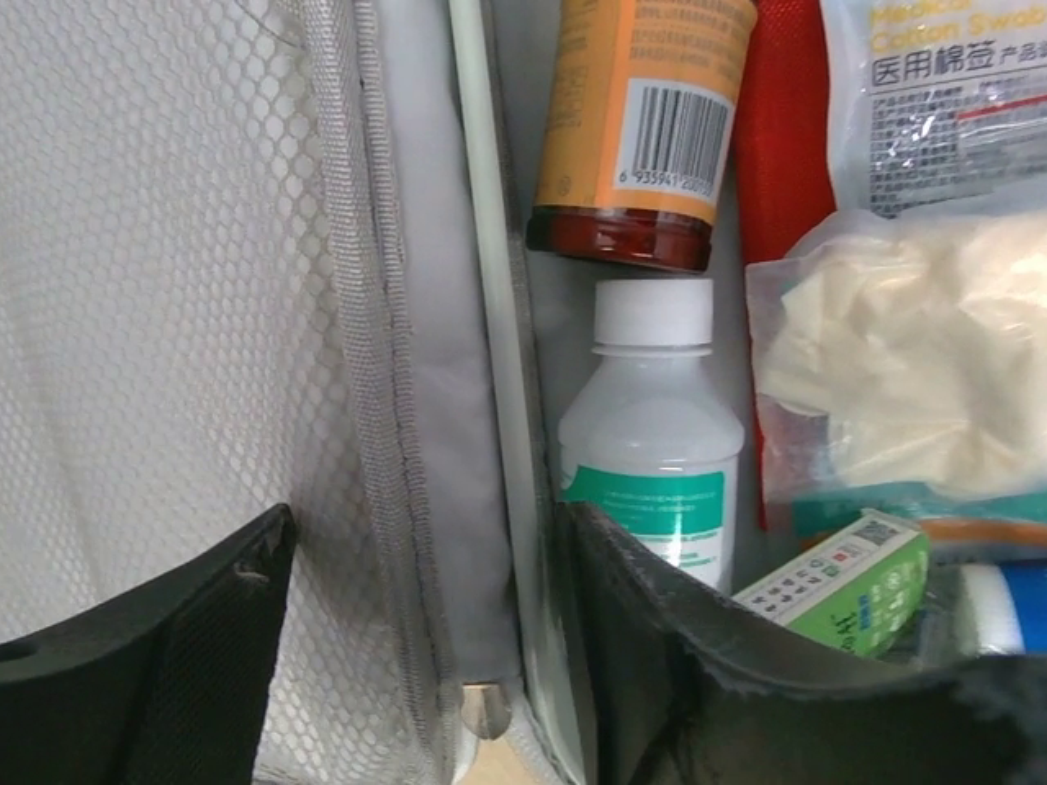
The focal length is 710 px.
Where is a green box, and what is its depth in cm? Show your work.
Position in the image: (843, 579)
Edge pixels: (814, 545), (885, 651)
Span in the image = √((885 − 814)² + (651 − 545)²) = 128 px
Actual span ≈ 3.2 cm
Distance = focal length × actual span / span in the image = 710 × 3.2 / 128 = 17.8 cm
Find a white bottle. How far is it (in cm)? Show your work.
Position in the image: (648, 432)
Edge pixels: (560, 420), (743, 436)
Span in the image = √((743 − 560)² + (436 − 420)²) = 184 px
Actual span ≈ 4.4 cm
Distance = focal length × actual span / span in the image = 710 × 4.4 / 184 = 17.0 cm
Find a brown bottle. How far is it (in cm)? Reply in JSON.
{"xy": [630, 133], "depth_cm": 15.0}
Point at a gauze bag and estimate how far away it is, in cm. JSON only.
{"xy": [966, 344], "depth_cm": 14.4}
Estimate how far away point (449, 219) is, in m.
0.12
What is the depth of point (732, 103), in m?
0.16
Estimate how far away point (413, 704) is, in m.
0.13
